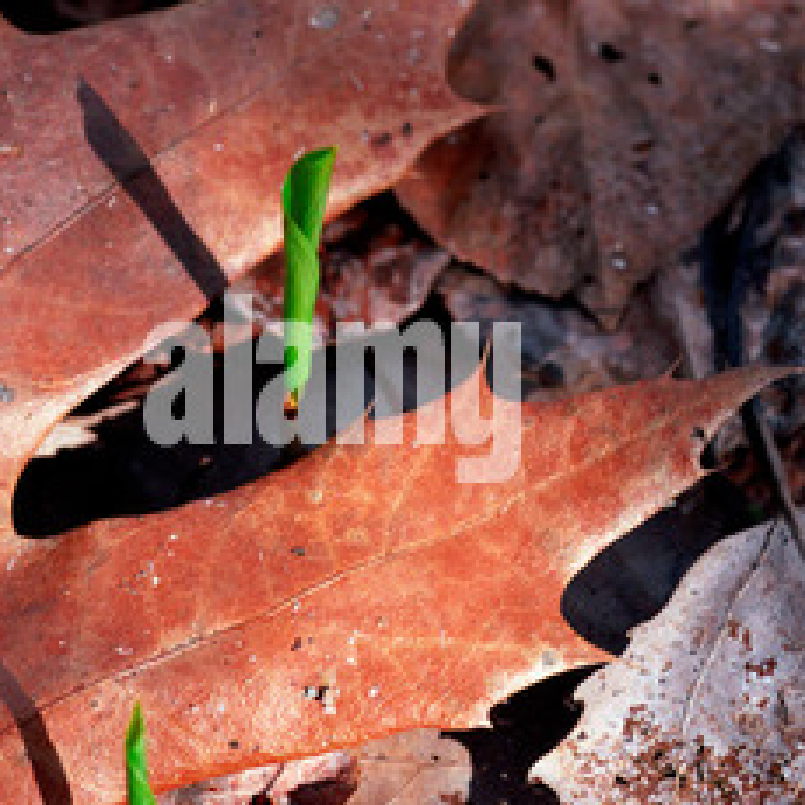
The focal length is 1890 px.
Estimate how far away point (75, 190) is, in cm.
14.7
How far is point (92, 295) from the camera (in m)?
0.14
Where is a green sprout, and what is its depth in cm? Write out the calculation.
Position in the image: (302, 260)
Edges: (292, 411), (313, 148)
Size in pixels = √((313 - 292)² + (411 - 148)²) = 264 px
Physical size ≈ 1.9 cm
Distance = focal length × physical size / size in pixels = 1890 × 1.9 / 264 = 13.6 cm
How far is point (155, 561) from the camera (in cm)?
13.8
